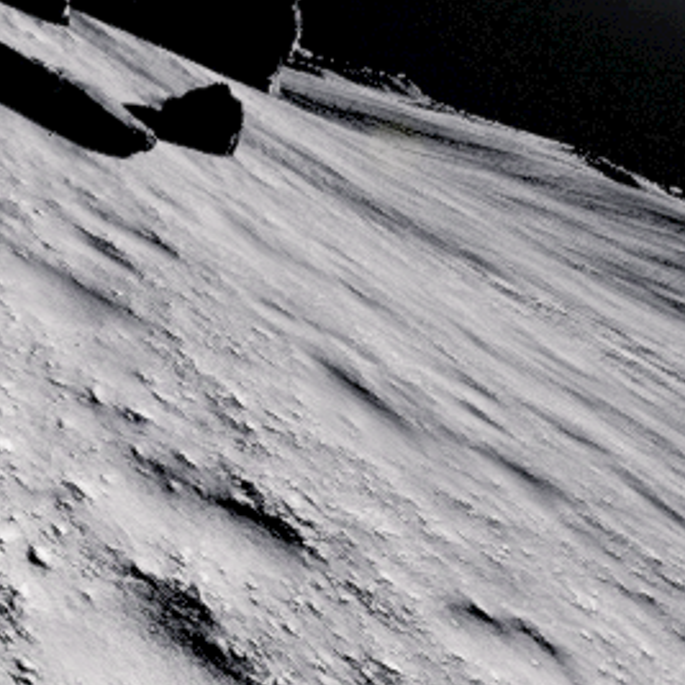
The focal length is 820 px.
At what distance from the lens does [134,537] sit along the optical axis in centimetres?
344

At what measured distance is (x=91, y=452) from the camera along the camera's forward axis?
3807 mm

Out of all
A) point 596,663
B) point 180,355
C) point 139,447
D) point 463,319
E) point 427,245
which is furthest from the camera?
point 427,245

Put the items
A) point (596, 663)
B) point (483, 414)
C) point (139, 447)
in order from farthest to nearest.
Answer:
point (483, 414)
point (596, 663)
point (139, 447)

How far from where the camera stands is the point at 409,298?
41.7 feet

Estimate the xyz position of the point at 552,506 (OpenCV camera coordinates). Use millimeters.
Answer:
(1744, 1339, 7209)

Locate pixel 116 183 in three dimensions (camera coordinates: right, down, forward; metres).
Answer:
(-2.53, -1.79, 8.86)

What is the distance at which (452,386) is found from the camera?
29.9 ft

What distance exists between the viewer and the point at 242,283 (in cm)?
816

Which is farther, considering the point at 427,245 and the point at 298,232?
the point at 427,245

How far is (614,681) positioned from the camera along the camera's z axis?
4902 millimetres

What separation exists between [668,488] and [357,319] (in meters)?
4.31

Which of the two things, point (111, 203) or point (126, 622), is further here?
point (111, 203)

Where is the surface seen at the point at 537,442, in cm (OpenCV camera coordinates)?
(201, 100, 889)

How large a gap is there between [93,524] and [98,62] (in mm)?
16586

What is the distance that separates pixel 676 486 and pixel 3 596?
9650 mm

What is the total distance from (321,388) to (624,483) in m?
4.33

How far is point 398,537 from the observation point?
4.98 meters

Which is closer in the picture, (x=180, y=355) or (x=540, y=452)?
(x=180, y=355)

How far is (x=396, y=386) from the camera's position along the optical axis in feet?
26.0

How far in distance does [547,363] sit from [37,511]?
1221cm

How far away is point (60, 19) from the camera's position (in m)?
19.0

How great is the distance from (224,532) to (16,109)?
23.8 feet
